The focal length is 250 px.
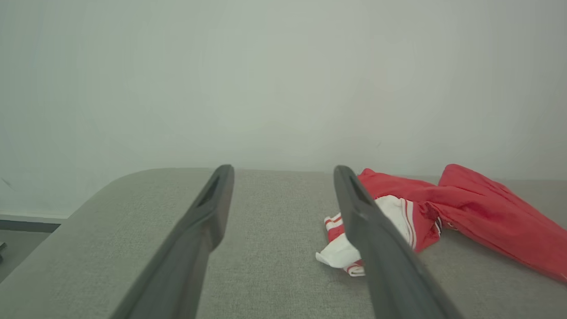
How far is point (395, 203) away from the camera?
319 mm

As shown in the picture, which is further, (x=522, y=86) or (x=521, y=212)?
(x=522, y=86)

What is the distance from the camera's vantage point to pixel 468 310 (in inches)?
9.45

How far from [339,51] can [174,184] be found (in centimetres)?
43.9

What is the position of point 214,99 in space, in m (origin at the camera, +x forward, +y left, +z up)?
(0.587, 0.164, 0.143)

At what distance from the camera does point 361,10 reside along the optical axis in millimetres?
521

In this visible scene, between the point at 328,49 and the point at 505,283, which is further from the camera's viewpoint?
the point at 328,49

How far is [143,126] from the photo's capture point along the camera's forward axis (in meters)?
0.609

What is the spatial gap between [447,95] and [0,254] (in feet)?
4.130

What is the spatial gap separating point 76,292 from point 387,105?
0.643 meters

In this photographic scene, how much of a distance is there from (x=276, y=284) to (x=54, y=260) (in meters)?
0.262

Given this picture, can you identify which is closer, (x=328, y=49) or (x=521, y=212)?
(x=521, y=212)

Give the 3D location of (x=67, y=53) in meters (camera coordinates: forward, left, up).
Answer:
(0.530, 0.496, 0.243)

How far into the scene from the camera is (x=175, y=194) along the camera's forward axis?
0.398m

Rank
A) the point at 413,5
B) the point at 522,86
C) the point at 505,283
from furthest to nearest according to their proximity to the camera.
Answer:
1. the point at 522,86
2. the point at 413,5
3. the point at 505,283

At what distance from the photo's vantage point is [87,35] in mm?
517

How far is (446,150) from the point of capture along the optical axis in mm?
667

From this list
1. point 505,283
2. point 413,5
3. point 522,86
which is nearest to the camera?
point 505,283

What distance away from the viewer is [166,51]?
538mm

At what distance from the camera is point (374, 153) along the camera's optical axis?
0.663 metres

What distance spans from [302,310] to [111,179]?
657mm

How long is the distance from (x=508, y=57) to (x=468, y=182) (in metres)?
0.435

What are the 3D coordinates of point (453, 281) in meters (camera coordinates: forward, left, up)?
(0.267, -0.175, -0.126)
